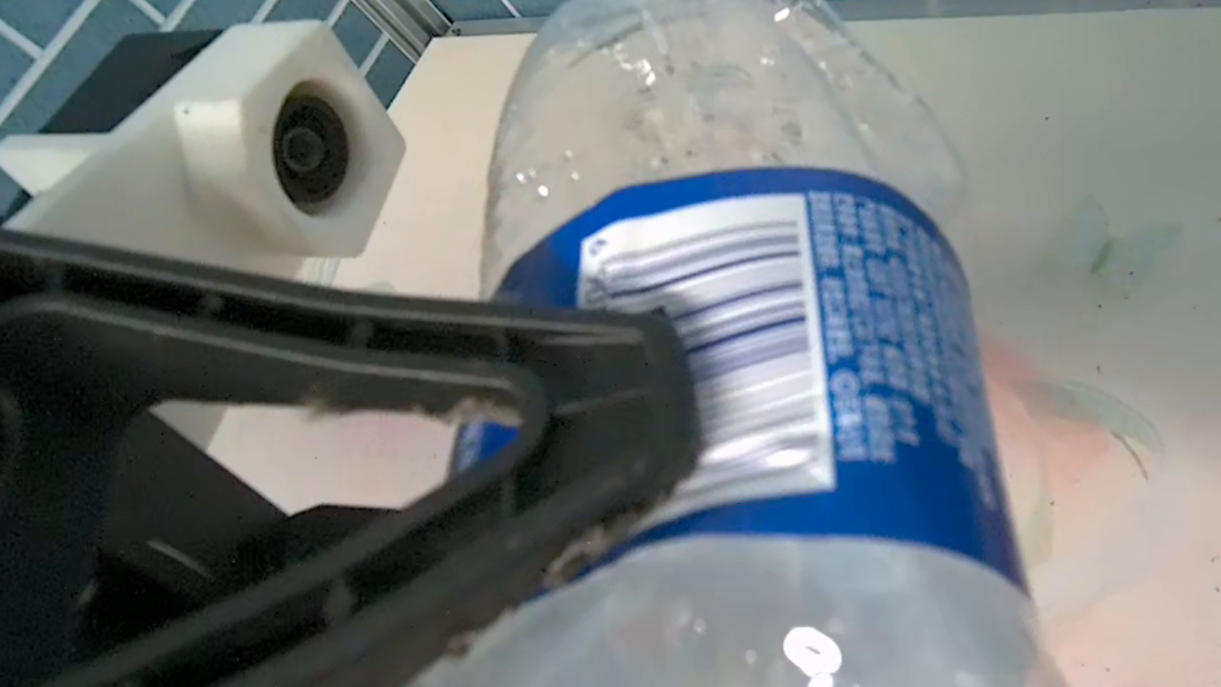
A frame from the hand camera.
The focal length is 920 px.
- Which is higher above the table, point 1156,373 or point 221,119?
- Point 221,119 is higher.
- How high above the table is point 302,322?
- It's 26.8 centimetres up.
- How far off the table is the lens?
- The camera is at 31.6 centimetres.
